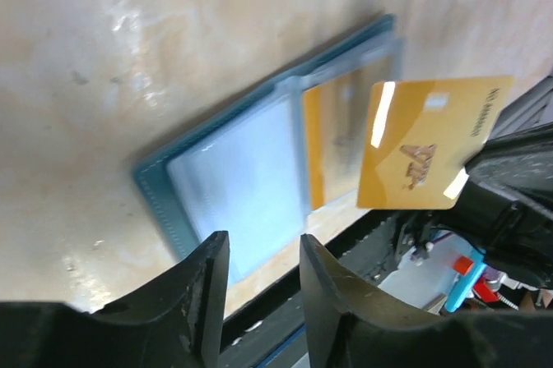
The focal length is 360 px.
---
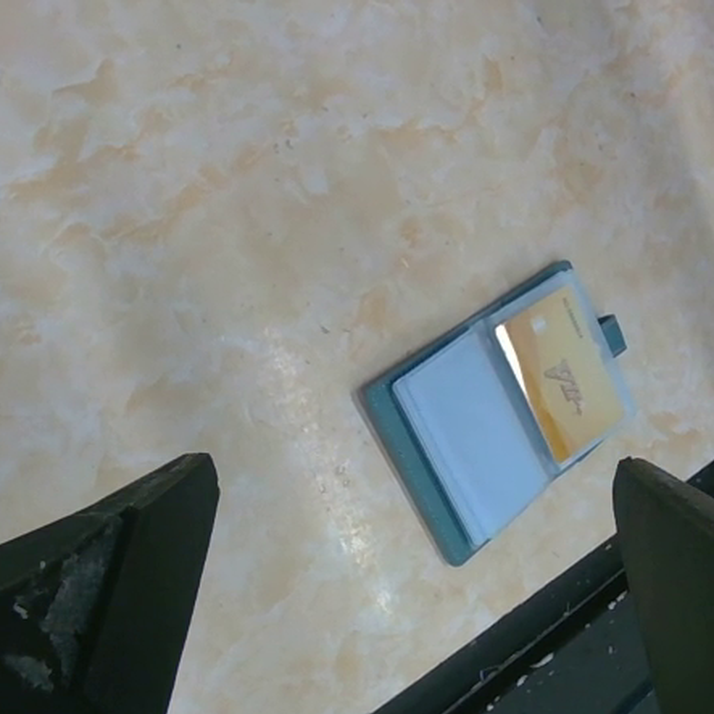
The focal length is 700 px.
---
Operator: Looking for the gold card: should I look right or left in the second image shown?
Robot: right
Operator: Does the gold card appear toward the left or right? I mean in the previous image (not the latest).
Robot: right
